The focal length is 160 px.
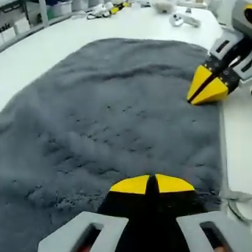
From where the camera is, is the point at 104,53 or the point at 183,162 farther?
the point at 104,53

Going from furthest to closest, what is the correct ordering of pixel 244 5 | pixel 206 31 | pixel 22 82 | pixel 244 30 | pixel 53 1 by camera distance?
pixel 53 1 → pixel 206 31 → pixel 22 82 → pixel 244 30 → pixel 244 5

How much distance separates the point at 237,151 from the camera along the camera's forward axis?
12.9cm

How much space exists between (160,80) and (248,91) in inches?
5.88

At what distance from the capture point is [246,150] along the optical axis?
0.418 feet

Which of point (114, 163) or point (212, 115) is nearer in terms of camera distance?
point (114, 163)

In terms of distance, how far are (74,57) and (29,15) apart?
279.7cm

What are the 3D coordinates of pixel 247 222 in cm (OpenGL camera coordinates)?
(9.4, -8.7, -8.0)

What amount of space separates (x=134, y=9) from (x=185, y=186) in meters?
1.370

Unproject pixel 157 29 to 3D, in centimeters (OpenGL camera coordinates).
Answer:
(10.3, 33.9, -46.3)

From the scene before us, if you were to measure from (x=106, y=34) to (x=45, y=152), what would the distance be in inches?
17.29

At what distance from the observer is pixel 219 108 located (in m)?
0.171

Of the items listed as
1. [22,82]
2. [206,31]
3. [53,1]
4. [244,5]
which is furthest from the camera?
[53,1]

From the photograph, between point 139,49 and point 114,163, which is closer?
point 114,163

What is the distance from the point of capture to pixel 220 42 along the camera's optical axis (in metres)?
0.160

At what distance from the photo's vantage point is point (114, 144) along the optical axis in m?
0.153

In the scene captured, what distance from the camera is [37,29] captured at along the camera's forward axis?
1.895m

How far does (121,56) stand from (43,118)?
0.195 meters

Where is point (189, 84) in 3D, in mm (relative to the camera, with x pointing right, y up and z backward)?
(92, 61, -209)

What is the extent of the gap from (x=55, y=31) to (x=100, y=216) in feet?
3.090

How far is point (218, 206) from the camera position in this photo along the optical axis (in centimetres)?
9.7

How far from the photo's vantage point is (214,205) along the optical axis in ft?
0.326

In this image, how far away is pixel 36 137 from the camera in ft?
0.547
